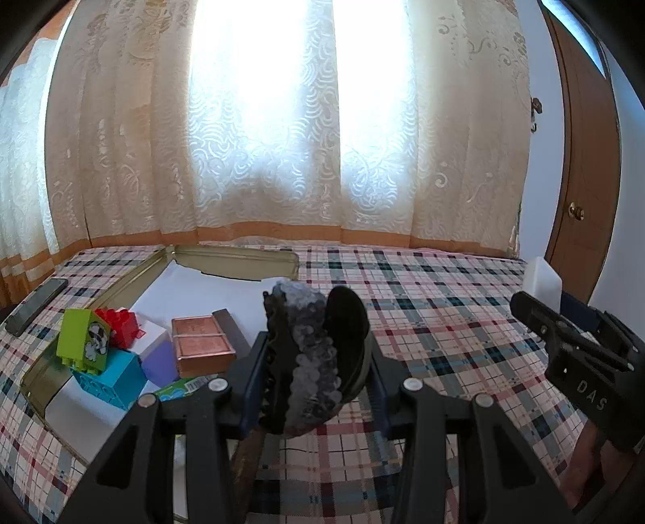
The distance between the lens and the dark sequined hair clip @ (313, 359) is 92 millimetres.
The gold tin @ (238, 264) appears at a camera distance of 318 millimetres.
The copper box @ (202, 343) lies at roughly 160 millimetres from the camera.
